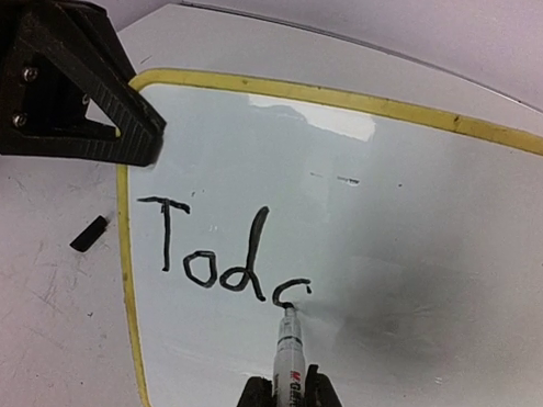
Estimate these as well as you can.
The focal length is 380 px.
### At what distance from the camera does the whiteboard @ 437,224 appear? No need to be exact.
12 centimeters

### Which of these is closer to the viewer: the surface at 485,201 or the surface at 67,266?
The surface at 485,201

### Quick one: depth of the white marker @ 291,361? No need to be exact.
10 centimeters

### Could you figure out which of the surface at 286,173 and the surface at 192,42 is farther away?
The surface at 192,42

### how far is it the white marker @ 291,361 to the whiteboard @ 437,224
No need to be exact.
6 centimeters

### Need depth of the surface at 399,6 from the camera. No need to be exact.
49 centimeters

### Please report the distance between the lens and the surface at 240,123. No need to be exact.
13 centimeters

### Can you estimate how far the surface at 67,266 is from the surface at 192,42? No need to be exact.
42 centimeters

